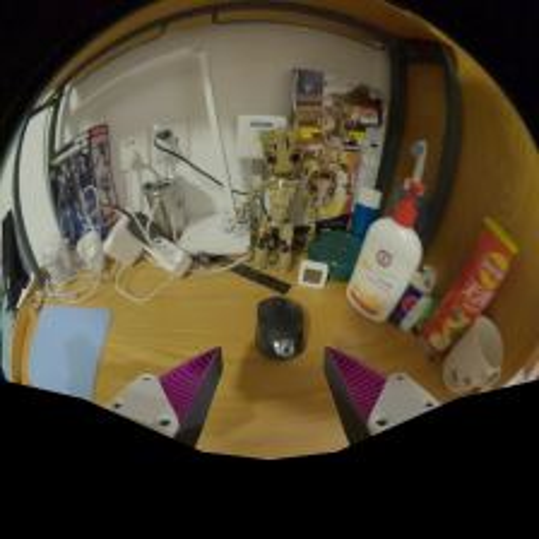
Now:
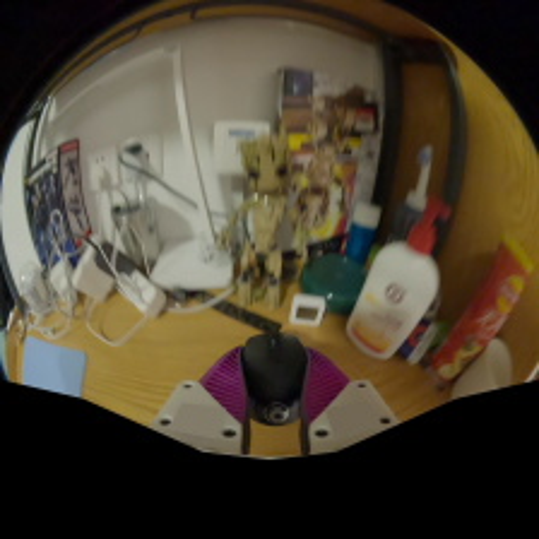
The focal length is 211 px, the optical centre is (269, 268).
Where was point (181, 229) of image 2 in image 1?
[205, 205]
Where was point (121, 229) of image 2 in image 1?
[153, 203]
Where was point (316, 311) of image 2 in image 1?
[320, 275]
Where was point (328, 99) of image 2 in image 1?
[336, 97]
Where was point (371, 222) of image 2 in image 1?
[373, 204]
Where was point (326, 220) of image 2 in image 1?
[333, 201]
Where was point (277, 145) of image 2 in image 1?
[291, 135]
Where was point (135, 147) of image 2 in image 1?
[166, 133]
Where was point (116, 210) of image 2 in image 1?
[147, 187]
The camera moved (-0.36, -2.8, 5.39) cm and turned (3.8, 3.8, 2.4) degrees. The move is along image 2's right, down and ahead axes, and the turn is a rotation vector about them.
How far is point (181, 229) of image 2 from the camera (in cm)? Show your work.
Match in image 1: (205, 205)
Lens distortion: too large to triangulate
Depth by eye ~ 40.3 cm
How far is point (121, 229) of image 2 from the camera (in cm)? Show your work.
Match in image 1: (153, 203)
Lens distortion: too large to triangulate
Depth by eye ~ 28.0 cm
